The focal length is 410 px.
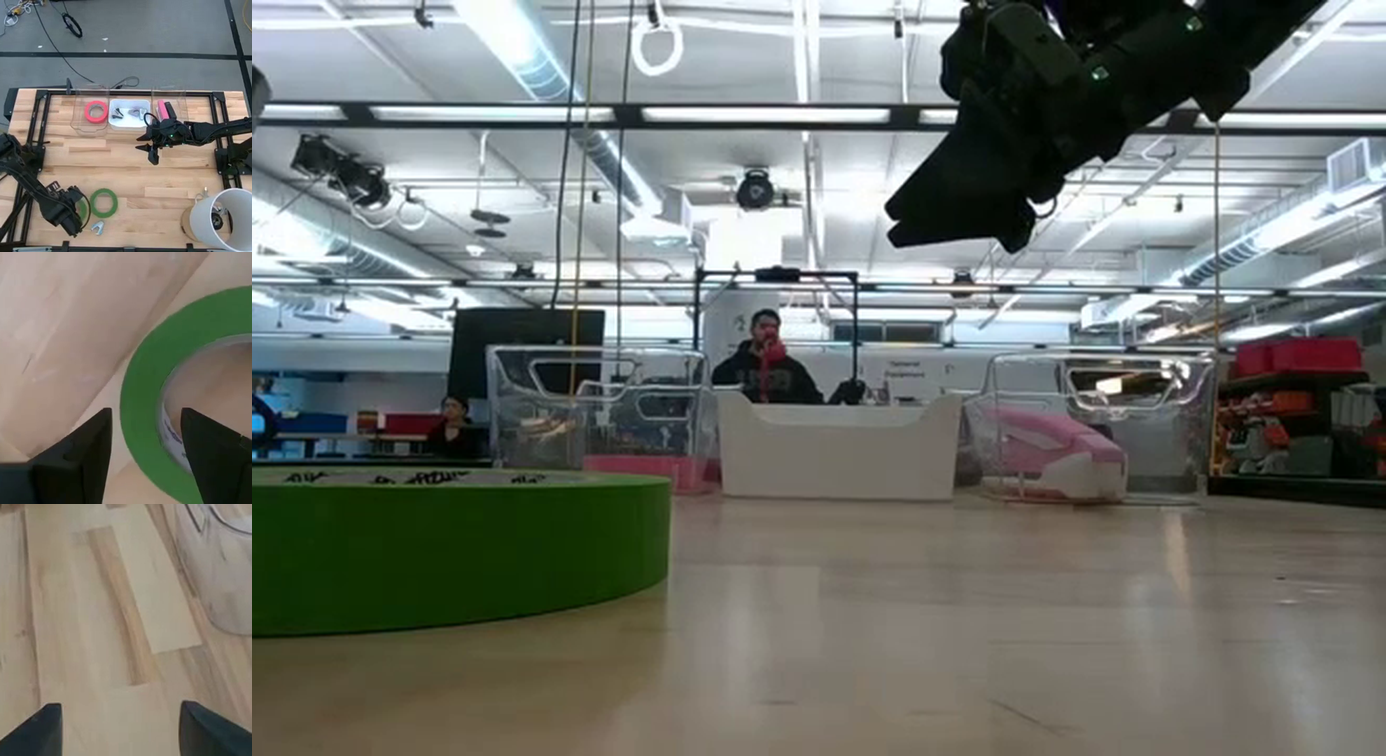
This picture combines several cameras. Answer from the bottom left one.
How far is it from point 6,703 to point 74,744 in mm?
65

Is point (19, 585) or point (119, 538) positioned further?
point (119, 538)

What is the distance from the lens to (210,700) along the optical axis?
298 millimetres

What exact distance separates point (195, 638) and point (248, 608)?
0.06 metres

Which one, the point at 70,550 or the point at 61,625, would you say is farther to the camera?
the point at 70,550

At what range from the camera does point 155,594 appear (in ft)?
1.21

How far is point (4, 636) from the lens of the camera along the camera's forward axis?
34.7cm

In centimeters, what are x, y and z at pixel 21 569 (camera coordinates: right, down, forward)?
(-10.5, -6.1, 40.2)

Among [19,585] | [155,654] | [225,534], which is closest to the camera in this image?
[155,654]

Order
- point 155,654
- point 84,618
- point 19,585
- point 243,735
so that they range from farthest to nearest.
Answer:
point 19,585, point 84,618, point 155,654, point 243,735

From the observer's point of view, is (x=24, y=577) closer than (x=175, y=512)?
Yes

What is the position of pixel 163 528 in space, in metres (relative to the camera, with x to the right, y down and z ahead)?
(0.038, -0.105, 0.430)

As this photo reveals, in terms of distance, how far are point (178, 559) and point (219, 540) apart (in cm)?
4.7

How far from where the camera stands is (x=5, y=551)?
42.1 cm

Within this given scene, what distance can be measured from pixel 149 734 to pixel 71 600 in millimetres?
148

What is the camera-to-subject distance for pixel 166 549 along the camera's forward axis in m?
0.41

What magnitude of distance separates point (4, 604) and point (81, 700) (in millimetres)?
131

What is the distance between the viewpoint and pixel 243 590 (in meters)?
0.37

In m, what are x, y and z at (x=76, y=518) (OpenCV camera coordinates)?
(-0.056, -0.123, 0.451)

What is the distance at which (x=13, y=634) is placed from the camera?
348 mm

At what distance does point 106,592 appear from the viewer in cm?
37.5

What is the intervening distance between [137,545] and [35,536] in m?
0.11

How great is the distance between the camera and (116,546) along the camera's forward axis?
0.41 meters
